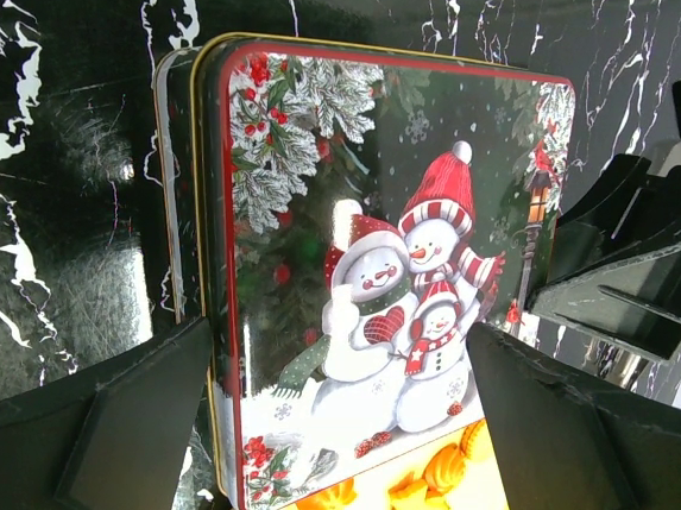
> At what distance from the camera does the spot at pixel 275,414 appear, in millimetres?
156 mm.
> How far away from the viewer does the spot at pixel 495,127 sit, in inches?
7 in.
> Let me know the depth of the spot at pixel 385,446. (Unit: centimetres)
20 cm.
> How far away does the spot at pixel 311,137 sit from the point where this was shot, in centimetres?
14 cm.
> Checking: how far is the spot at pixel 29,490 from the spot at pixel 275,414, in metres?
0.10 m.
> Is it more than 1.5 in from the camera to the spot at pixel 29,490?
Yes.
